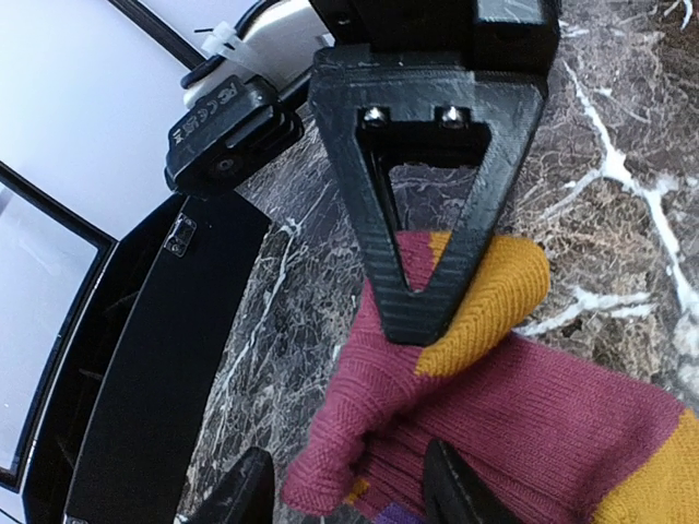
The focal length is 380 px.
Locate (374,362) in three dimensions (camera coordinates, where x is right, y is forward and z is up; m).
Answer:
(0.010, 0.105, -0.029)

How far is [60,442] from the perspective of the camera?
0.283 metres

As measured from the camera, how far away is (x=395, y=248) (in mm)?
103

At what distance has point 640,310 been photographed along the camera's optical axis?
0.101 metres

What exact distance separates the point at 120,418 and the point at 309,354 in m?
0.128

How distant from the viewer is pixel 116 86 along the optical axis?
1.812ft

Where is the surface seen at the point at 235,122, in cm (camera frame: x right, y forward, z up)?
(-3.6, 11.8, 4.8)

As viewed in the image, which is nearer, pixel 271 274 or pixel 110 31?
pixel 271 274

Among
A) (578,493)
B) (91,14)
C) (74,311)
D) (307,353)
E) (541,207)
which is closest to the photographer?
(578,493)

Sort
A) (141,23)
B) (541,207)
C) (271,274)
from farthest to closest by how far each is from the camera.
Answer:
(141,23) → (271,274) → (541,207)

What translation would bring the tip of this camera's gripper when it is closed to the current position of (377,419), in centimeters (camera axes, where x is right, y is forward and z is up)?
(0.8, 0.7, 1.0)

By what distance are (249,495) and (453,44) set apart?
117 mm

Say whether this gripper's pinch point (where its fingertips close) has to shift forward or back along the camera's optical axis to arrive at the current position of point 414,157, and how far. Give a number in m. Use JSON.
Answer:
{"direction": "forward", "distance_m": 0.027}

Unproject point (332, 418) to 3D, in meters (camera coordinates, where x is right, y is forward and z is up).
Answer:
(-0.002, 0.100, -0.044)

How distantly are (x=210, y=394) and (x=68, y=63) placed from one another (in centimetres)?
63.5

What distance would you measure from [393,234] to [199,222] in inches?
8.05

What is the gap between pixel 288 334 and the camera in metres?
0.224

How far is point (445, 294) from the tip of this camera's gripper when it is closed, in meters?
0.052

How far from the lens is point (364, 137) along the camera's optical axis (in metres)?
0.101

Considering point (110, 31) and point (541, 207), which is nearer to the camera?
point (541, 207)

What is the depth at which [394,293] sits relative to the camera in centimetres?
10.2

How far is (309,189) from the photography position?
1.012 feet

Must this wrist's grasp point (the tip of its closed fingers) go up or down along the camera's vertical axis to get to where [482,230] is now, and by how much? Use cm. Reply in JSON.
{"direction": "up", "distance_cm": 6.2}

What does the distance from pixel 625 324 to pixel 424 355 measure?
2.99 inches

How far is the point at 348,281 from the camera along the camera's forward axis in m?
0.214

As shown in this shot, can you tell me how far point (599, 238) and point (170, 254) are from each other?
0.252 m

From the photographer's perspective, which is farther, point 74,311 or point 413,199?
point 74,311
